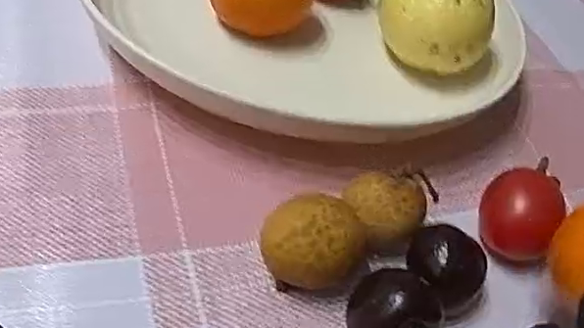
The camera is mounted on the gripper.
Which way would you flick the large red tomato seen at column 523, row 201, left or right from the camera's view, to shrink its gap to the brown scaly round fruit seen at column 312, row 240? left
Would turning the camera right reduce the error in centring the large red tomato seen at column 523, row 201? yes
